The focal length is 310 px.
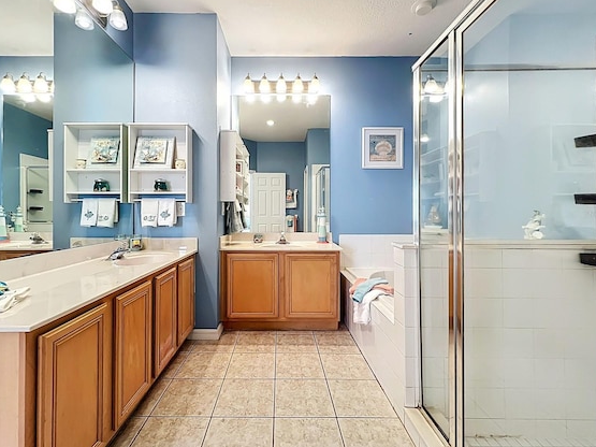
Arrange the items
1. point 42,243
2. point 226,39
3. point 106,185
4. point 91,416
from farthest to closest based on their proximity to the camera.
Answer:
1. point 226,39
2. point 106,185
3. point 42,243
4. point 91,416

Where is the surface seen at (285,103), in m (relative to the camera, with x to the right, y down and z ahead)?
(-0.15, -1.35, 3.49)

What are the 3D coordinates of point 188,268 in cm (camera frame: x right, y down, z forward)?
(-92, 37, 258)

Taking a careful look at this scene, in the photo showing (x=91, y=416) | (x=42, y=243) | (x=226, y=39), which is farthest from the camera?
(x=226, y=39)

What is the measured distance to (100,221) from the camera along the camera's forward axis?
2317 mm

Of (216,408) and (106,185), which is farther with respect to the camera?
(106,185)

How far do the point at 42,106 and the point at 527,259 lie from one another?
9.16 feet

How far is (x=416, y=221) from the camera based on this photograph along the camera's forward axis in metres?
1.86

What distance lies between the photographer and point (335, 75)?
3514 millimetres

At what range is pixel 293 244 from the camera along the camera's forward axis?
345cm

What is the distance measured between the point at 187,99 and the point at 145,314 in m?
1.91

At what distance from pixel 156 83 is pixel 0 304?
7.54 feet

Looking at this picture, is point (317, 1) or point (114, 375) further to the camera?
point (317, 1)

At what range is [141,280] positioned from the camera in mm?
1750

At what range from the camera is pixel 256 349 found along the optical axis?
106 inches

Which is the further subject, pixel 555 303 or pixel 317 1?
pixel 317 1

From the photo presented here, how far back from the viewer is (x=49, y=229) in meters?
1.71

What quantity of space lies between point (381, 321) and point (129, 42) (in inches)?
121

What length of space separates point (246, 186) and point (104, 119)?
1.48m

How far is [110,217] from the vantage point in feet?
7.88

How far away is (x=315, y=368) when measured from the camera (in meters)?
2.40

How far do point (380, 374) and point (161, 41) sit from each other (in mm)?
3240

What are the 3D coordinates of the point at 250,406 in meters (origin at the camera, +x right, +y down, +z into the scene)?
(-0.29, 1.09, 1.90)
